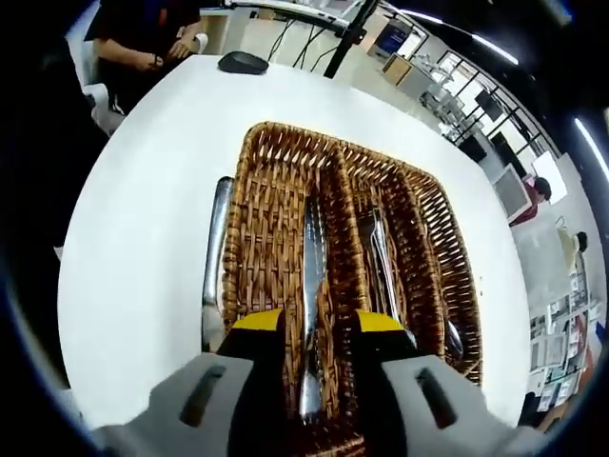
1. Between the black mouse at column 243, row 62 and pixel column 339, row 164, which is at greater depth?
black mouse at column 243, row 62
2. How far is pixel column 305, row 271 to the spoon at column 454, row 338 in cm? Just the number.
19.7
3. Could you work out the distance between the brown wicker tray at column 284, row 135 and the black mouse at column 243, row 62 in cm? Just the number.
25.4
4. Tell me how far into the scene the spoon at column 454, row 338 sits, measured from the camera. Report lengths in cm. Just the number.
16.5
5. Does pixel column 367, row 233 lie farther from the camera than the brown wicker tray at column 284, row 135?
yes
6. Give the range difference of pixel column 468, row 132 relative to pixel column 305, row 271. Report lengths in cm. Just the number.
310.5
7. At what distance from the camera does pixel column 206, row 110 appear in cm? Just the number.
20.7
